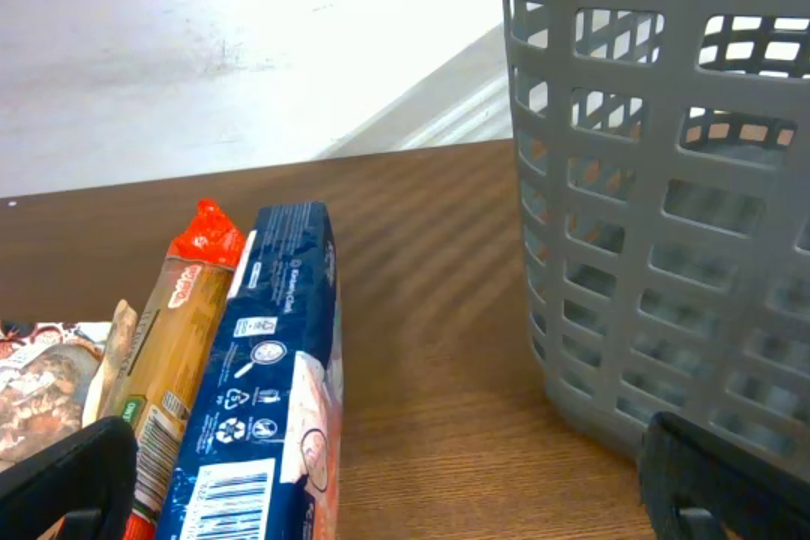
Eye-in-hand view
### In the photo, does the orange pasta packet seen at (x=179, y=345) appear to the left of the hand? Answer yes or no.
Yes.

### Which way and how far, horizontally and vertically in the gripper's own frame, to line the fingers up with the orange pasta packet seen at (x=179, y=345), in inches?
5.0 left, 3.4 down

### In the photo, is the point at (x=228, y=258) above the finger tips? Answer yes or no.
Yes.

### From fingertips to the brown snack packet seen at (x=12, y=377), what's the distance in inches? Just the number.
12.8

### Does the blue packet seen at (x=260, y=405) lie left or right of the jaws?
left

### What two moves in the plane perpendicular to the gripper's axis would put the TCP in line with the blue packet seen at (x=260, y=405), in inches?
2.5 left, 3.1 down

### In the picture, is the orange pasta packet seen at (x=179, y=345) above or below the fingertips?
Above.

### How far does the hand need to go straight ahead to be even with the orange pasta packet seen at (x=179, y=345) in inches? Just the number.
6.2

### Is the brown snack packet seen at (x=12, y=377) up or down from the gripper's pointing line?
down

